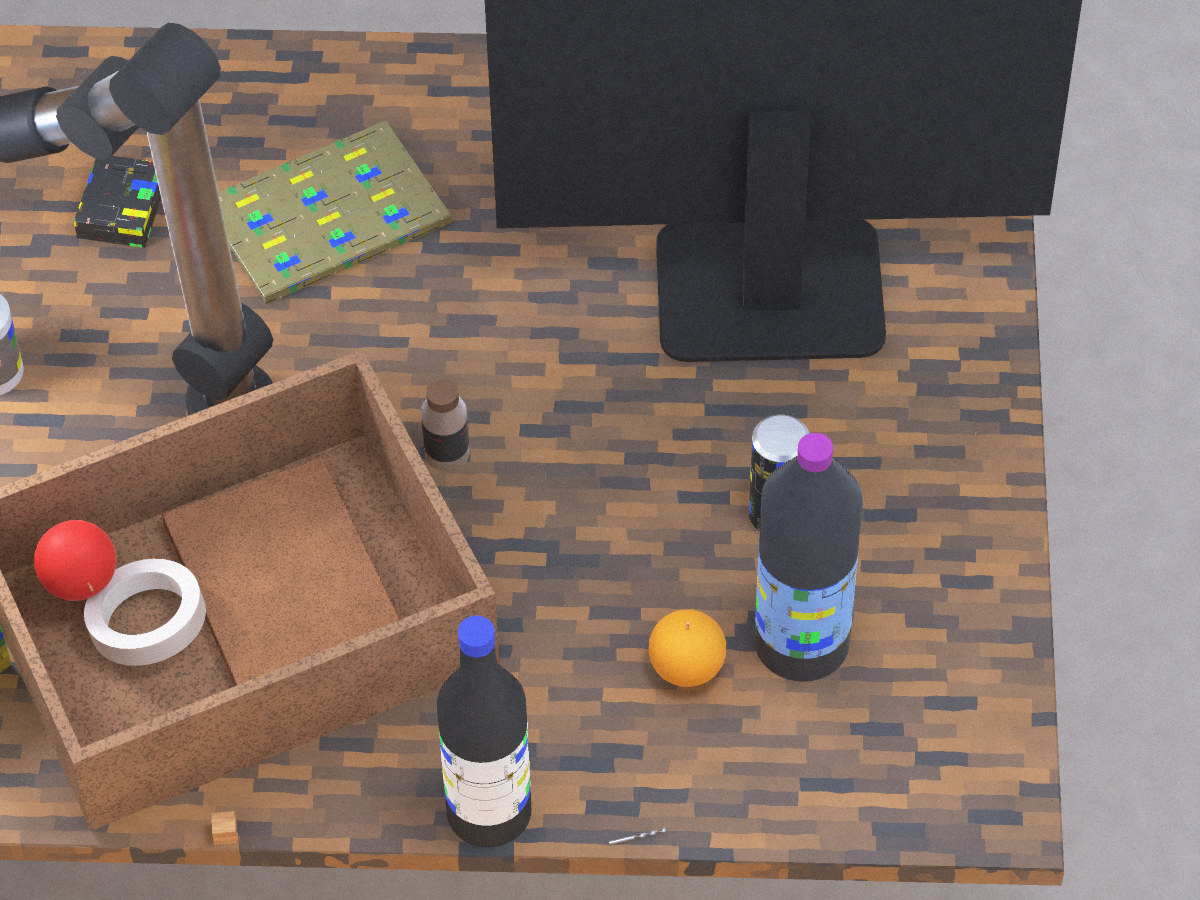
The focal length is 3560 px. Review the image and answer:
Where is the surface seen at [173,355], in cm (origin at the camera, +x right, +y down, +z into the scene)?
(-39.9, -8.8, 333.1)

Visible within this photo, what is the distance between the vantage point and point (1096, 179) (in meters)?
4.80

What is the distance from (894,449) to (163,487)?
69.4 centimetres

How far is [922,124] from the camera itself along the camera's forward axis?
3.30m

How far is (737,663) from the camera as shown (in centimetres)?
326.8

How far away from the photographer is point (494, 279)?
3.52 meters

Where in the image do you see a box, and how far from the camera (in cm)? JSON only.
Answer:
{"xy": [279, 570], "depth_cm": 330.2}

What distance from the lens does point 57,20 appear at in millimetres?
4978

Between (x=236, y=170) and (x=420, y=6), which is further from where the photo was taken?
(x=420, y=6)

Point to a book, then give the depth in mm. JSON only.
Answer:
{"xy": [329, 211], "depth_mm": 3559}

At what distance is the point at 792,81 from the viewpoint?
324.8cm

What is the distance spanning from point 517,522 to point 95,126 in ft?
1.77

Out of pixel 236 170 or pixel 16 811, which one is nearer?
pixel 16 811

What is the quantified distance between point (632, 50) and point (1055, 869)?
82.1 cm

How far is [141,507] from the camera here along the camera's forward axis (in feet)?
10.97

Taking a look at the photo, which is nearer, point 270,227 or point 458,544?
point 458,544

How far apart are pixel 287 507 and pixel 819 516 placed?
1.839ft

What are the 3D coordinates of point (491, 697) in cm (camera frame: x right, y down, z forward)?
(-9.1, 20.7, 298.7)

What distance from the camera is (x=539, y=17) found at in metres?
3.17
